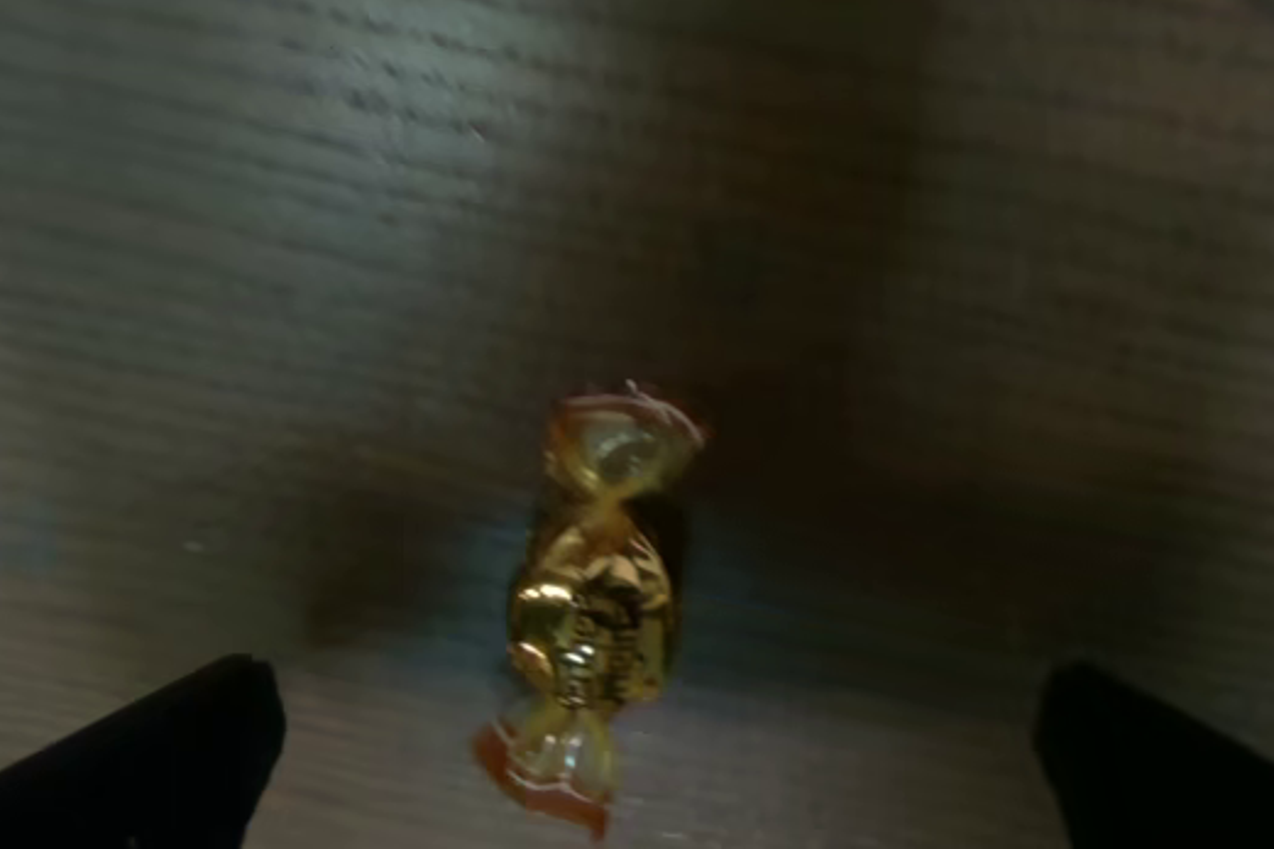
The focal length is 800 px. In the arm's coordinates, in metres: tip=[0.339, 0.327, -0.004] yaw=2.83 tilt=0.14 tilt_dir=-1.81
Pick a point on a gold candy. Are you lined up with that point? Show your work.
Gold candy: pixel (590, 610)
Where the gripper would land: (682, 614)
Gap right in the image ≈ -0.010 m
Gap up in the image ≈ 0.011 m
Image right, in the arm's axes = (cos(yaw), sin(yaw)) = (cos(2.83), sin(2.83)) = (-0.952, 0.307)
Image up, in the arm's axes = (-sin(yaw), cos(yaw)) = (-0.307, -0.952)
Move = gap right * image right + gap up * image up = -0.010 * (-0.952, 0.307) + 0.011 * (-0.307, -0.952) = (0.006, -0.014) m
Target = tip + move = (0.339, 0.327) + (0.006, -0.014) = (0.345, 0.313) m
Length of the move = sqrt(0.006^2 + (-0.014)^2) = 0.015 m
Lined up (within 0.02 m)? 0.015 < 0.02, so yes
